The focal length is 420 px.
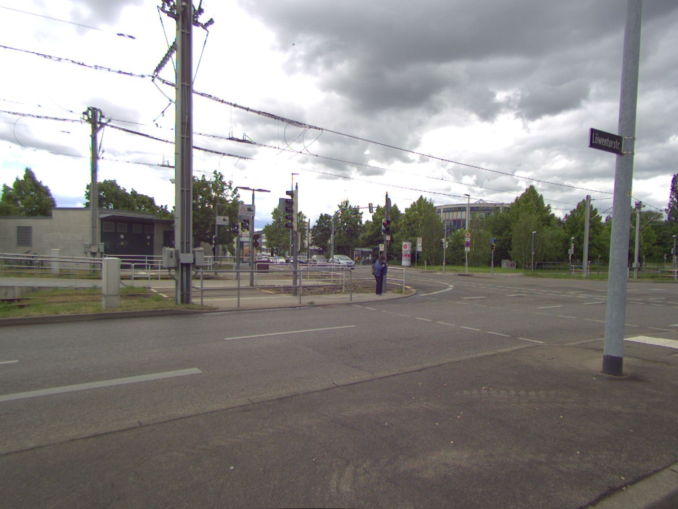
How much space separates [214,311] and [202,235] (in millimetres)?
24704

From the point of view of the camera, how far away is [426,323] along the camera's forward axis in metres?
9.31

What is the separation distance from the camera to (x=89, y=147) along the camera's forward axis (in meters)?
21.2

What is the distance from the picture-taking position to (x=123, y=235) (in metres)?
28.3

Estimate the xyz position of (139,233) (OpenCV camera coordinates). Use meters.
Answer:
(-14.64, -1.46, 29.85)

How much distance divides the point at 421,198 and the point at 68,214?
48740 mm

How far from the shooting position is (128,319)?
8.54 m

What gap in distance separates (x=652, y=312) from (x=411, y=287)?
28.3 ft

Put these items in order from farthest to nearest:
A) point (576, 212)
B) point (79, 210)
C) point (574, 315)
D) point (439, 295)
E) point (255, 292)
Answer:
point (576, 212) > point (79, 210) > point (439, 295) > point (255, 292) > point (574, 315)

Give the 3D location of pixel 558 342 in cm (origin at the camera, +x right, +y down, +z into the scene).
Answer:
(359, 140, 705)

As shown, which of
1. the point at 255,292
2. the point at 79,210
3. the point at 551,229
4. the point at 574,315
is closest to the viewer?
the point at 574,315

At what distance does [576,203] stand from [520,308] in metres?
66.7

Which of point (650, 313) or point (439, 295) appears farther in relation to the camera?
point (439, 295)

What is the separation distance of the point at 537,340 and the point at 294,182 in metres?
9.92

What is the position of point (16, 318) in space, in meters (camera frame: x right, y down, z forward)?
(-6.48, 1.24, 8.01)

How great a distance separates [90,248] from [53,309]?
14.5 metres

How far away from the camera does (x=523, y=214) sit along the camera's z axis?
187ft

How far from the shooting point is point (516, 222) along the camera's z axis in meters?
57.4

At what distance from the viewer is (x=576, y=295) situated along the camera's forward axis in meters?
17.4

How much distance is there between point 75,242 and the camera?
1027 inches

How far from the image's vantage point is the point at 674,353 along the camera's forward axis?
22.3 feet

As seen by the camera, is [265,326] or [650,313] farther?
[650,313]

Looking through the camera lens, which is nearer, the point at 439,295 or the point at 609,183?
the point at 609,183
